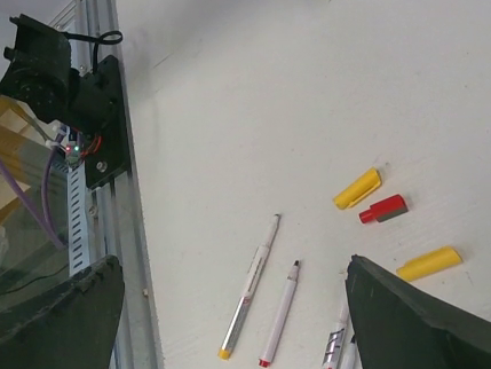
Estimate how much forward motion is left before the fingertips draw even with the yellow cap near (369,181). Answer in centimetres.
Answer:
15.7 cm.
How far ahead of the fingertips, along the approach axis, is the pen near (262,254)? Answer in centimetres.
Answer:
13.4 cm.
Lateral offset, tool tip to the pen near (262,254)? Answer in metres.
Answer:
0.021 m right.
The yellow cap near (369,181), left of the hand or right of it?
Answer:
Right.
